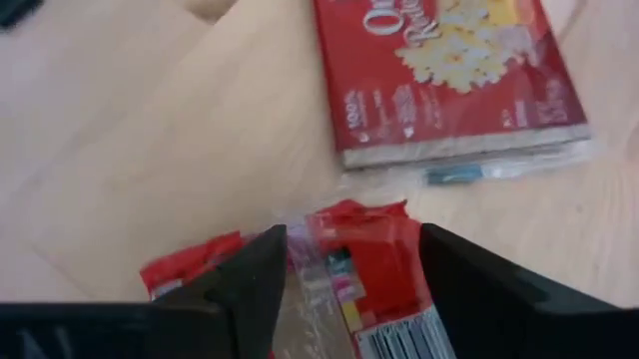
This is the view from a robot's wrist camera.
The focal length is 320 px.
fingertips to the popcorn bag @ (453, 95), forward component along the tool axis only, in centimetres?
To be level with the popcorn bag @ (453, 95), the gripper must still advance 4.5 centimeters.
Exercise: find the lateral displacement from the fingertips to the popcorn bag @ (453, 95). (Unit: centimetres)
Seen from the wrist camera, the popcorn bag @ (453, 95) is offset from the fingertips by 4.6 centimeters to the right.
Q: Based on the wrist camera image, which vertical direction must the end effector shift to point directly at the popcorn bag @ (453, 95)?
As shown by the wrist cam, the gripper reaches the popcorn bag @ (453, 95) in aim by moving up.
